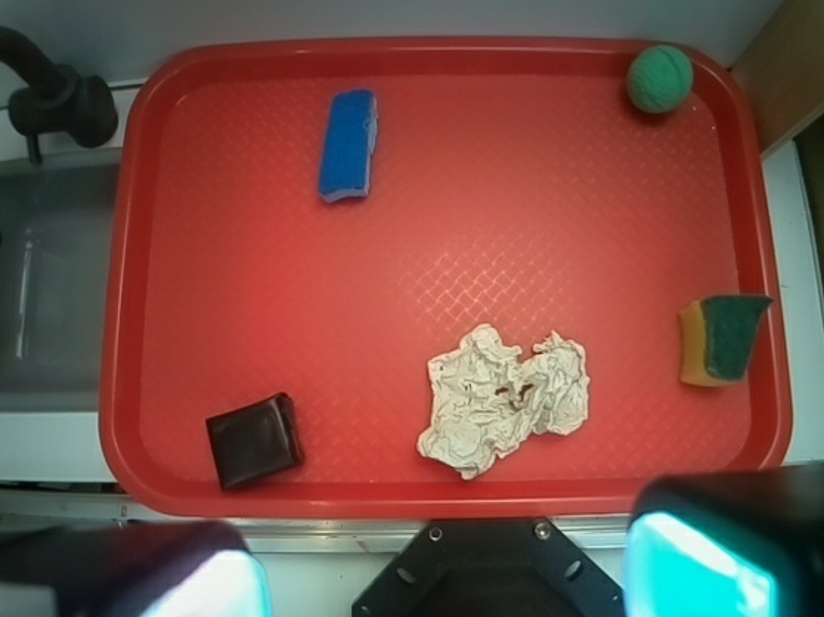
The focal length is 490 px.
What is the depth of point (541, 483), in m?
0.264
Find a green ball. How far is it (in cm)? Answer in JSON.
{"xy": [660, 80], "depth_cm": 28.2}
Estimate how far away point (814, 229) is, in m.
0.297
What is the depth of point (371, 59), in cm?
29.8
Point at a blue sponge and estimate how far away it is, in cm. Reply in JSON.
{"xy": [349, 145], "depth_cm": 28.7}
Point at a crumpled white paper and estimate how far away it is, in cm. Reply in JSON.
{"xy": [502, 400], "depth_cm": 26.0}
